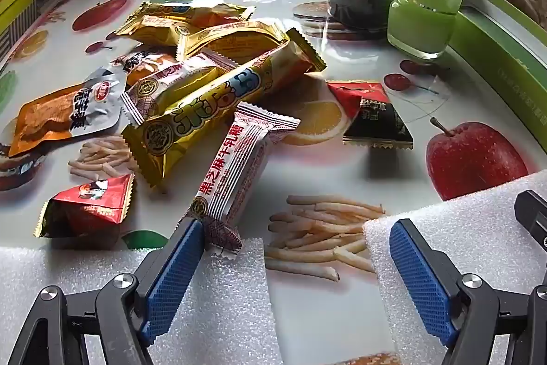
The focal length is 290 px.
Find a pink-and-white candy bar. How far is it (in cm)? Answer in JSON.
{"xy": [236, 170], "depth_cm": 12.0}
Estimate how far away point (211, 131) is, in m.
0.160
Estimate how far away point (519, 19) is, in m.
0.243
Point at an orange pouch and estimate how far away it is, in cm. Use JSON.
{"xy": [60, 114], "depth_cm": 16.0}
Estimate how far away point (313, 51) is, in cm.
18.8
